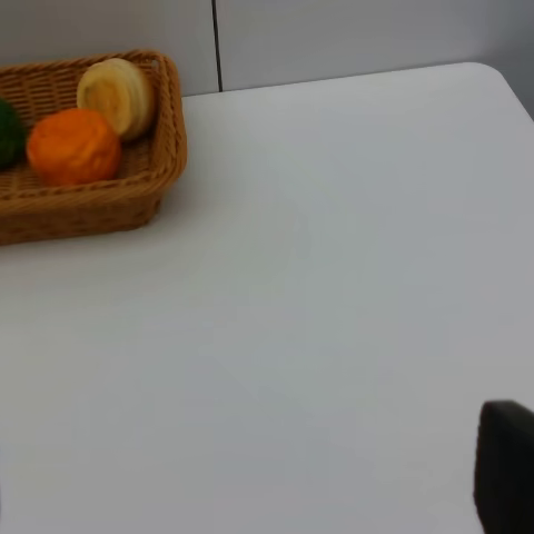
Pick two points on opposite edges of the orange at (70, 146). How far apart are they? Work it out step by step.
True size ≈ 7.5 cm
Edge pixels: (28, 154), (118, 139)
Apparent size = √((118 - 28)² + (154 - 139)²) = 91 px
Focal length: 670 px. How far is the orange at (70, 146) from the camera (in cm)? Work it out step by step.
Distance = focal length × true size / apparent size = 670 × 7.5 / 91 = 55.2 cm
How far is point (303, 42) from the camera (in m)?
0.651
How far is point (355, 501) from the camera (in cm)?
37.6
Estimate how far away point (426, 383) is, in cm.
42.6
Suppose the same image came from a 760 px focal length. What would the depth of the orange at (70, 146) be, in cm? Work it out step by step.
Distance = focal length × true size / apparent size = 760 × 7.5 / 91 = 62.6 cm
